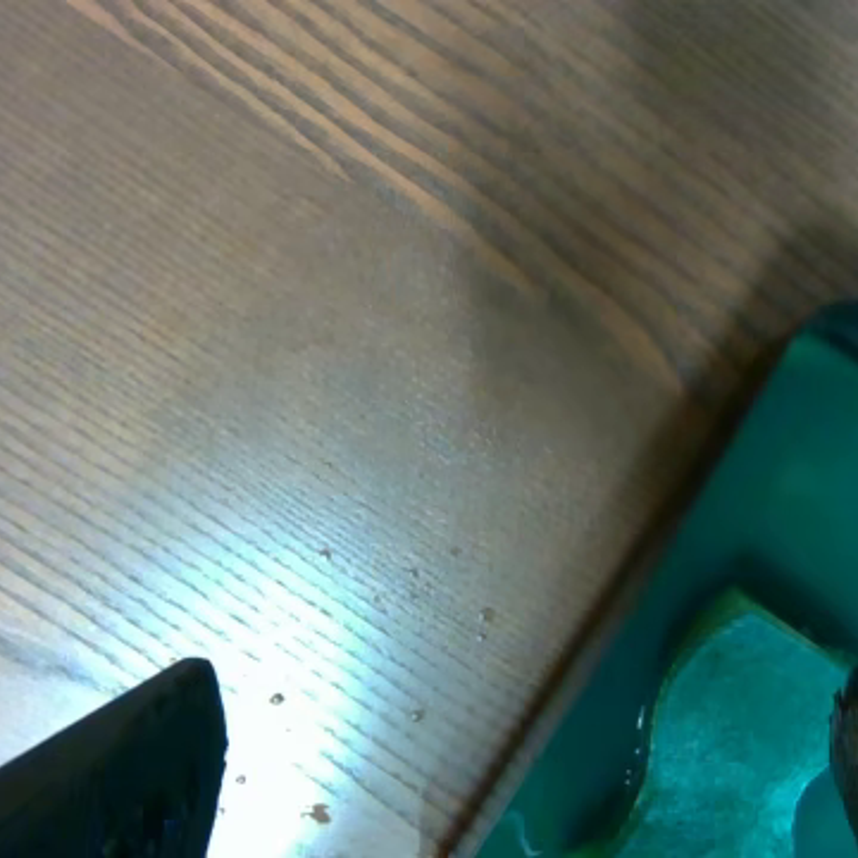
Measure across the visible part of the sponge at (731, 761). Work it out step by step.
True size ≈ 5.5 cm
Edge pixels: (653, 722), (800, 797)
Size in the image = √((800 - 653)² + (797 - 722)²) = 165 px
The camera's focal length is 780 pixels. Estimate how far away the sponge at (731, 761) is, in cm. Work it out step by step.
Depth = focal length · true size / size in the image = 780 · 5.5 / 165 = 26.0 cm
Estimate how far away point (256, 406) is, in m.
0.26
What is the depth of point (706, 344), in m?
0.28
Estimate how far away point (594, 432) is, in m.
0.27
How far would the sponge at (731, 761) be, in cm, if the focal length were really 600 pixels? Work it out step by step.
Depth = focal length · true size / size in the image = 600 · 5.5 / 165 = 20.0 cm
